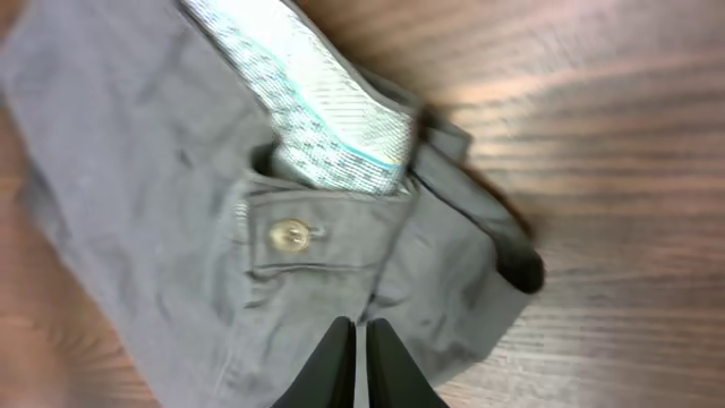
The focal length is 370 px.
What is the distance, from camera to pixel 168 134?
8.96 inches

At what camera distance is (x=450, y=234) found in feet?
0.502

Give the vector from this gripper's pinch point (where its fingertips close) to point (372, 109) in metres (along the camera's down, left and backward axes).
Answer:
(-0.070, -0.005, -0.046)

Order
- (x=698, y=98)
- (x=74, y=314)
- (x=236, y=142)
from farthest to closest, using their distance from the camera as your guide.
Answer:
(x=74, y=314) > (x=236, y=142) > (x=698, y=98)

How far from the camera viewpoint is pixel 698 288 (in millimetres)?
122

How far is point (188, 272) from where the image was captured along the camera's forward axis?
25.1 cm

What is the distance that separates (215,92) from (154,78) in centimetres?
5.6

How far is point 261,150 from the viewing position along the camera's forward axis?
7.25 inches

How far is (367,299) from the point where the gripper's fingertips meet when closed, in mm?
85

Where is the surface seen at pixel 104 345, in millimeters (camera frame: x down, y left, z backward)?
(133, 237, -339)

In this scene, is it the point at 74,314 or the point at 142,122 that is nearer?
the point at 142,122

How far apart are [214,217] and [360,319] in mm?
108

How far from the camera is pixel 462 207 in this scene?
149 mm

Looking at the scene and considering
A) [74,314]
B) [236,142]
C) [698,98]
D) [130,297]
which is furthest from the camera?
[74,314]

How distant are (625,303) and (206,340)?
246mm

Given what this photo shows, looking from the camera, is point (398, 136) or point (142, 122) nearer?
point (398, 136)

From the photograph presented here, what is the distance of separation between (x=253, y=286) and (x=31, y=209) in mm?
295

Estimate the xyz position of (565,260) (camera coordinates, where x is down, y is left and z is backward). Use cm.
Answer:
(2.2, -7.9, -13.9)

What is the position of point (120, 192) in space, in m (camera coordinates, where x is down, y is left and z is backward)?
(-0.008, 0.175, -0.268)

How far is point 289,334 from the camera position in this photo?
0.691 ft

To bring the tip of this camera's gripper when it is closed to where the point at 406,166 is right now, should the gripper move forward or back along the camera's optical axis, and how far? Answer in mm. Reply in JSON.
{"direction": "forward", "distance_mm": 56}

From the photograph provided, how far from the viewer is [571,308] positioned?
14.2cm

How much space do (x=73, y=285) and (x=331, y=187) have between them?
1.066 ft

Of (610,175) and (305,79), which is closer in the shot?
(610,175)

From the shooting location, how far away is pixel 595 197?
13.0 centimetres

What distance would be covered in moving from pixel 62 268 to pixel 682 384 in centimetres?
45.1

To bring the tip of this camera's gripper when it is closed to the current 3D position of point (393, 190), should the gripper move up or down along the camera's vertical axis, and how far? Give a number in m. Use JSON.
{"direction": "up", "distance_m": 0.040}
